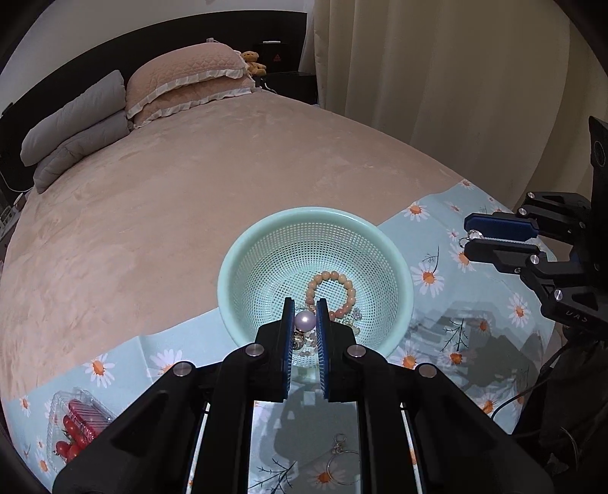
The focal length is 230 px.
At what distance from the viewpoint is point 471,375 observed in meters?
0.224

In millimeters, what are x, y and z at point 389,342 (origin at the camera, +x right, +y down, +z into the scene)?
(81, 88, 196)

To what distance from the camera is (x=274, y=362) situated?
76mm

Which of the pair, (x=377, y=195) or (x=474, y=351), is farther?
(x=377, y=195)

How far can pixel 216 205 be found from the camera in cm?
41.5

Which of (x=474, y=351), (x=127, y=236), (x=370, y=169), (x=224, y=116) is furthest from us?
(x=224, y=116)

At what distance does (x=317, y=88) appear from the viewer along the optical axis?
4.517 ft

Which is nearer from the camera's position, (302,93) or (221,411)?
(221,411)

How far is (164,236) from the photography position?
361 millimetres

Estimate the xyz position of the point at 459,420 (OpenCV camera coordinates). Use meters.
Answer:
(0.046, 0.051, 0.042)

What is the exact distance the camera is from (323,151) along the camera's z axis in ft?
1.842

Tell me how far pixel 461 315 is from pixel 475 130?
912 mm

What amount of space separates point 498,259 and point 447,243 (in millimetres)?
297

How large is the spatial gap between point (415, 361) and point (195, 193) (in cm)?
48.9

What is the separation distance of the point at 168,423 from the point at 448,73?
124.3 centimetres

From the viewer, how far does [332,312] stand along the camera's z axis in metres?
0.281

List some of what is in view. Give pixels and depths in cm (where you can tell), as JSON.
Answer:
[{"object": "mint-green mesh basket", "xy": [266, 235]}, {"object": "hoop earring", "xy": [342, 469]}, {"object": "daisy-print cloth", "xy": [429, 228], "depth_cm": 38.4}, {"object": "peach bead bracelet", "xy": [330, 288]}, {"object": "pearl earring", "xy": [305, 321], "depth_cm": 11.5}, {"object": "pink blanket", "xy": [190, 182], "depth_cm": 46.6}]

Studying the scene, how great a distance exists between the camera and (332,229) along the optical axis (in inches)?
12.14
